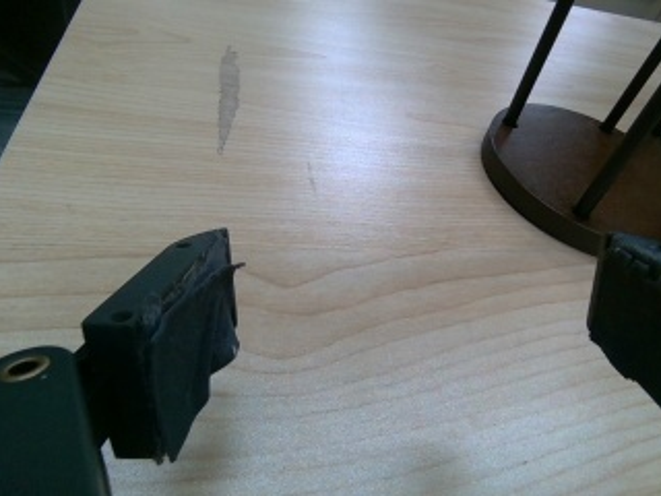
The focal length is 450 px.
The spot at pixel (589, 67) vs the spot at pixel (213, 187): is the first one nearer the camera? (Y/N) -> N
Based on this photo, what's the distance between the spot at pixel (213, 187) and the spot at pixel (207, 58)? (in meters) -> 0.098
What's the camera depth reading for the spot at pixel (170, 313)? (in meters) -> 0.069
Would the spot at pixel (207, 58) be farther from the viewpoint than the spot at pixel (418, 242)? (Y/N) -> Y
